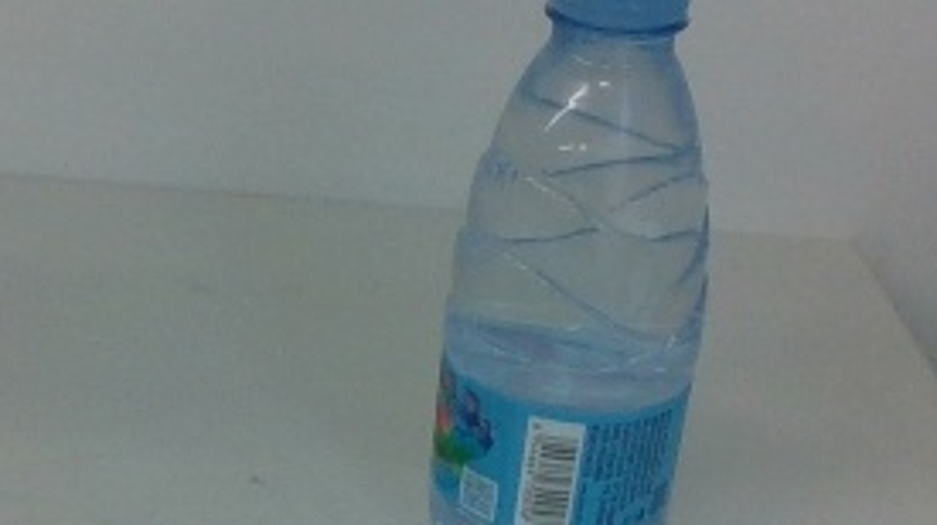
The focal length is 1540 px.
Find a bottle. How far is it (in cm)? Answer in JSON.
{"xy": [584, 236], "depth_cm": 36.7}
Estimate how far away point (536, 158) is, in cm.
36.6
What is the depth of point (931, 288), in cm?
66.4
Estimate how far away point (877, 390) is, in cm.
53.9
